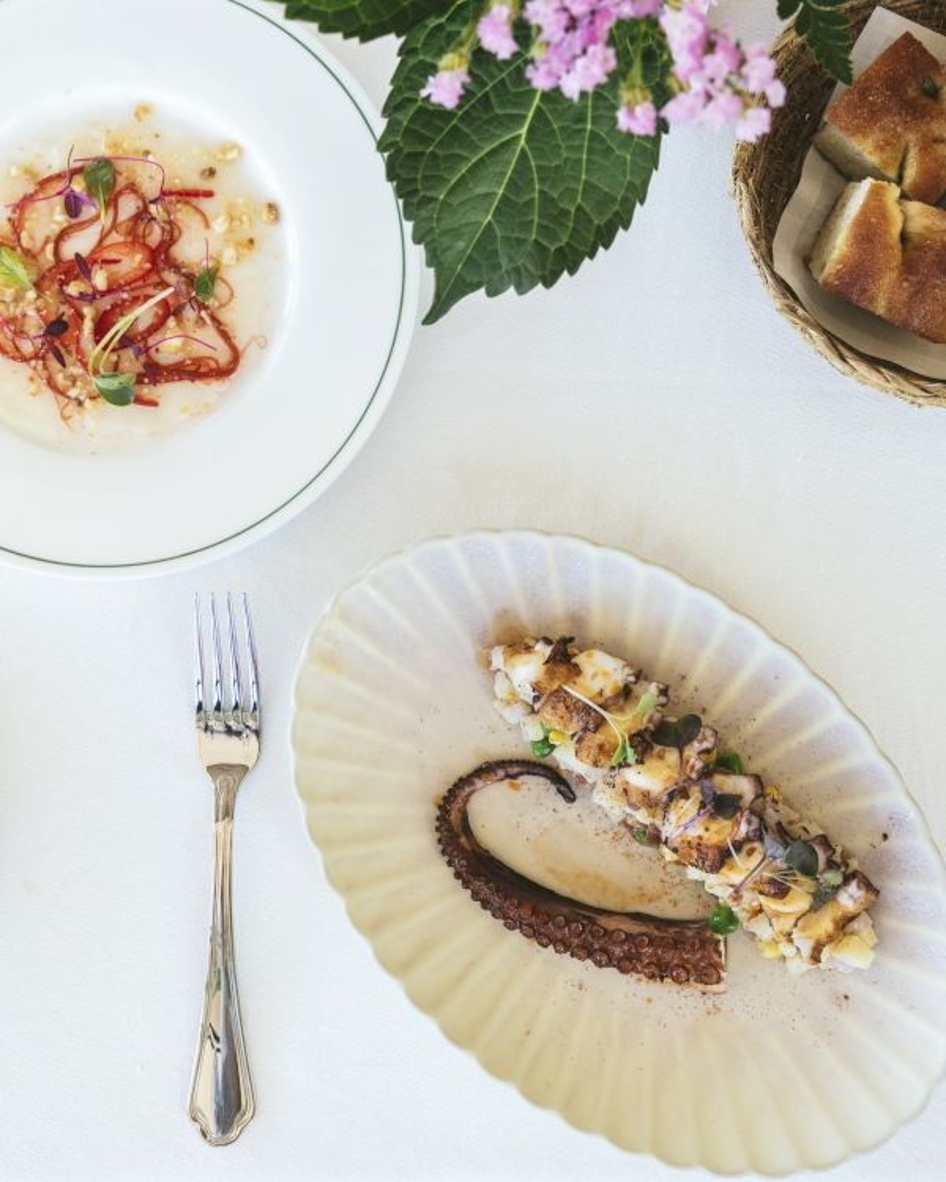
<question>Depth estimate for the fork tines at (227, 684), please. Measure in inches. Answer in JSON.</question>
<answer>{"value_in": 25.0}</answer>
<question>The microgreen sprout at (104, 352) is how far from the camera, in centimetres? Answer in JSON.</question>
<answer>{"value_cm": 63.5}</answer>
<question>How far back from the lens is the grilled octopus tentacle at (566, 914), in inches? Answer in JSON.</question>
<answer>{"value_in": 24.7}</answer>
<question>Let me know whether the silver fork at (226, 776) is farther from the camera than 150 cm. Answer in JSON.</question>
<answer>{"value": false}</answer>
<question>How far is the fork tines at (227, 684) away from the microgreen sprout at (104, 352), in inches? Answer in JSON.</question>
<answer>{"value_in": 5.1}</answer>
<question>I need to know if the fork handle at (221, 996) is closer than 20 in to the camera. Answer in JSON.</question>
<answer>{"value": false}</answer>
